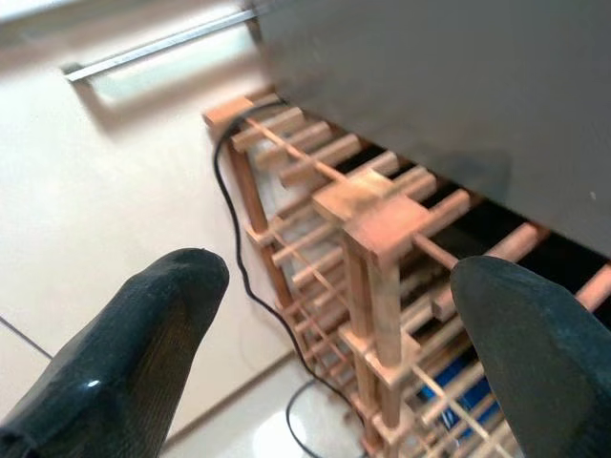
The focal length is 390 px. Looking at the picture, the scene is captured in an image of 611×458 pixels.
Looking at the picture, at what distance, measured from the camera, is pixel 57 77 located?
0.295 meters

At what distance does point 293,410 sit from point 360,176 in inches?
24.80

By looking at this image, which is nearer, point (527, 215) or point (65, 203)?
point (527, 215)

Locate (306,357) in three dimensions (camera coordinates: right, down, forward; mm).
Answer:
(-3, 223, 690)

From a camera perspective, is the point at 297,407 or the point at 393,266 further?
the point at 297,407

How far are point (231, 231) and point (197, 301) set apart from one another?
1.341 feet

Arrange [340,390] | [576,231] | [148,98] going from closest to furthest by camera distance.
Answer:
[576,231], [148,98], [340,390]

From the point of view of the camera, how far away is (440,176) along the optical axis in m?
0.253

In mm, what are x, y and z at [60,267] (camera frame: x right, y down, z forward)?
(-245, 34, 379)

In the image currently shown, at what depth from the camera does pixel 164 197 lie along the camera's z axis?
0.405 meters

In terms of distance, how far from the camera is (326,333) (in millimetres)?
573

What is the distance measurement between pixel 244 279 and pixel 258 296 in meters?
0.060

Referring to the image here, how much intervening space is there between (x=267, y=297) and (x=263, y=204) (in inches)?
7.24

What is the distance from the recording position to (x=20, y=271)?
361 millimetres

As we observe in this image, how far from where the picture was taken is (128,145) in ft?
1.170

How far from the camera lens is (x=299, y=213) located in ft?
1.579

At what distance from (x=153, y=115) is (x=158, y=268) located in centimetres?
31.9

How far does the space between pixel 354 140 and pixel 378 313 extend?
13.4 centimetres

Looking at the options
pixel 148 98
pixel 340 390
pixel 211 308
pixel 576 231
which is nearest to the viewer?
pixel 211 308

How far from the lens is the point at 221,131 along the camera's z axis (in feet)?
1.226

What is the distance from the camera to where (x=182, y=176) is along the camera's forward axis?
0.404 meters

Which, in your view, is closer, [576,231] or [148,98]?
[576,231]

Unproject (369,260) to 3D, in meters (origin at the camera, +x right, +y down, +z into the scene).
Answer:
(0.036, 0.016, 0.227)
